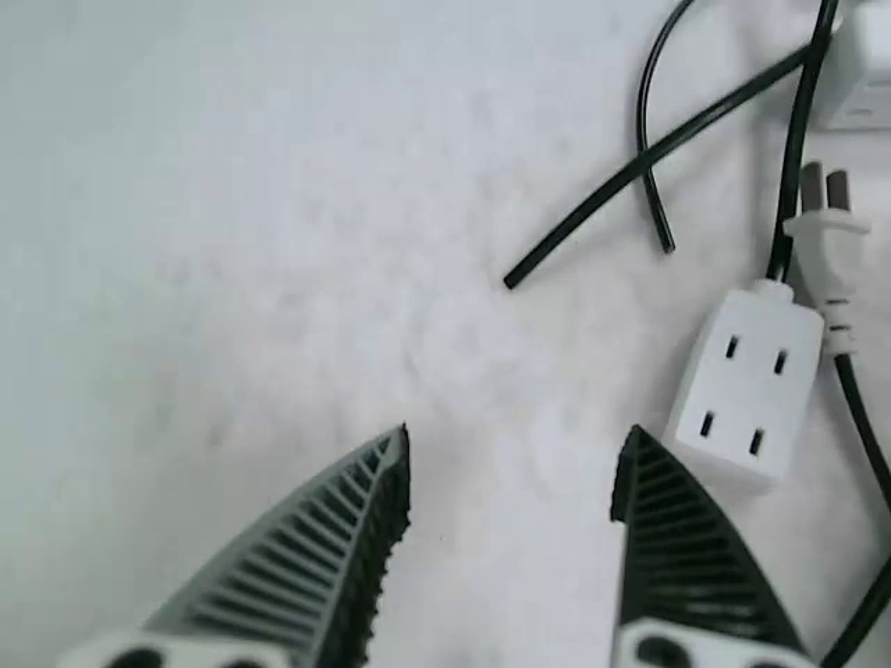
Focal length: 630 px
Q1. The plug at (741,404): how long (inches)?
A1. It comes to about 2.0 in.

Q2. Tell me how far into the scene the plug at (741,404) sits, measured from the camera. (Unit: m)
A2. Roughly 0.149 m.

